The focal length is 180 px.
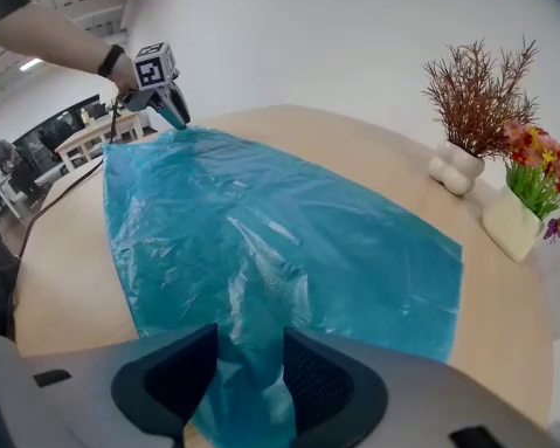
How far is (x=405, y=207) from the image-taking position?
0.738 feet

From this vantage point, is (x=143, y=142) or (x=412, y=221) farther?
(x=143, y=142)

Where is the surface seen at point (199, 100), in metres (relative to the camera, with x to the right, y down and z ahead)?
(-0.757, -1.258, 1.456)

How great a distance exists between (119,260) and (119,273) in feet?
0.049

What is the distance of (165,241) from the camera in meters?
0.128

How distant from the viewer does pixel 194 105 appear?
5.155ft

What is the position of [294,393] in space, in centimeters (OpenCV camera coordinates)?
(1.1, 9.1, 7.2)

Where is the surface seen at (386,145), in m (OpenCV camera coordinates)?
(0.286, -0.209, 0.429)

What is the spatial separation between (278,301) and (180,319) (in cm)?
7.3

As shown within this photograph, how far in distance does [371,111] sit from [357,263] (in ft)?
2.398

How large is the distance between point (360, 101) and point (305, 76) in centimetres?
29.6

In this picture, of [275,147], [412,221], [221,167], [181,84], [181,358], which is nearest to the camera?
[181,358]

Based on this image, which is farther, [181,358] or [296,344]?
[296,344]

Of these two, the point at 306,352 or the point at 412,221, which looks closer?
the point at 306,352

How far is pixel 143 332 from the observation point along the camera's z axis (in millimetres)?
93

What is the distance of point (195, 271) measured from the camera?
13.0 cm

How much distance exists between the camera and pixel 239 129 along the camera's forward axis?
0.449 meters

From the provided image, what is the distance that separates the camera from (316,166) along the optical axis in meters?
0.287

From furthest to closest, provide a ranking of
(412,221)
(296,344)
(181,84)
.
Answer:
(181,84) > (412,221) > (296,344)

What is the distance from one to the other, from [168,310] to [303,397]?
0.369 feet

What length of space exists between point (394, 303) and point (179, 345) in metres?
0.155

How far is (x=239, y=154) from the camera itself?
0.301 metres

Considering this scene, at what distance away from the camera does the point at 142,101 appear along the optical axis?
268mm
